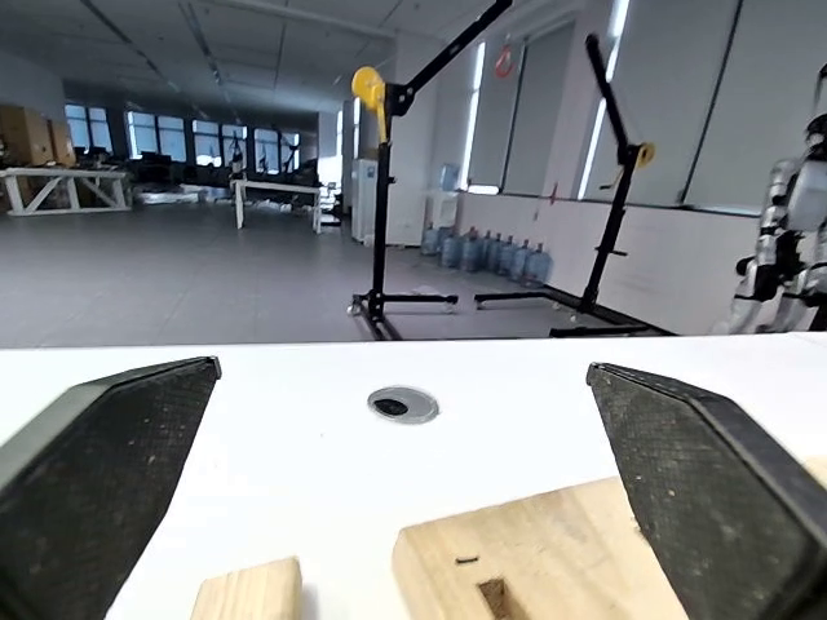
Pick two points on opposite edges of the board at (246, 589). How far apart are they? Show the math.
True size ≈ 3.6 cm
Edges: (199, 589), (300, 589)
Size in pixels = 300 - 199 = 101 px
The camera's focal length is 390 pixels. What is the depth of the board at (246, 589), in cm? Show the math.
Depth = focal length × true size / size in pixels = 390 × 3.6 / 101 = 13.9 cm
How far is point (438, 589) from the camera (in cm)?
15.1
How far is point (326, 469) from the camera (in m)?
0.244
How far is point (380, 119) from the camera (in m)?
1.843
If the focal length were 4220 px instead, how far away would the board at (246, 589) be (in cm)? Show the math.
Depth = focal length × true size / size in pixels = 4220 × 3.6 / 101 = 150.4 cm
